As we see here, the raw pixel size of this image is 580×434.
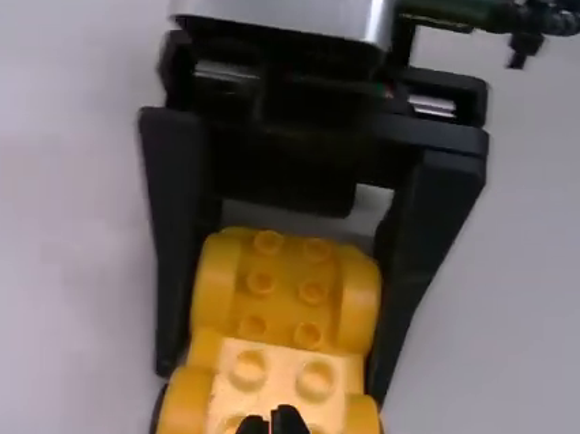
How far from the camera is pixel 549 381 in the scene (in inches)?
7.28

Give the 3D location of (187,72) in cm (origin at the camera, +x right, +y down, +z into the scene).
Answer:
(-3.2, -4.5, 16.8)

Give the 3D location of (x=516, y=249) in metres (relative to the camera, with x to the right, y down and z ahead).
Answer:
(0.095, 0.014, 0.227)

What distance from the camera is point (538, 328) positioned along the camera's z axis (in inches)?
7.89

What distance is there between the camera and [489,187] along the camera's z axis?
252mm

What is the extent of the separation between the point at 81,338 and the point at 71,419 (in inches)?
1.09

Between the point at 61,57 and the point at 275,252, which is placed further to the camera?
the point at 61,57

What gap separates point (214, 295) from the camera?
15.1 cm

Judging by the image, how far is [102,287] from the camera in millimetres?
184

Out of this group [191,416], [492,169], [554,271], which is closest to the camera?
[191,416]

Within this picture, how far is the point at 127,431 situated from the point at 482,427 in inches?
4.41

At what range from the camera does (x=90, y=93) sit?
258 mm

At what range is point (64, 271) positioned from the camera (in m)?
0.19

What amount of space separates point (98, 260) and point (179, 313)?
0.188 ft

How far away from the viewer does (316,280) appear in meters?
0.16

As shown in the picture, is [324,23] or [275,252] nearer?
[324,23]

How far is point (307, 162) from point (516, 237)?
107mm

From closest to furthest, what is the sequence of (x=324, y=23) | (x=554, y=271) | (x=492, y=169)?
(x=324, y=23)
(x=554, y=271)
(x=492, y=169)

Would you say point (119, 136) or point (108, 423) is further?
point (119, 136)

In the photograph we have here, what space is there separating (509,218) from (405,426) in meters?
0.12

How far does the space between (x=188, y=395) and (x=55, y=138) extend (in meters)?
0.15

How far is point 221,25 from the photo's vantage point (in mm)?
102

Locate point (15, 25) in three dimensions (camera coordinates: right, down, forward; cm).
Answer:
(-15.0, -10.5, 28.9)
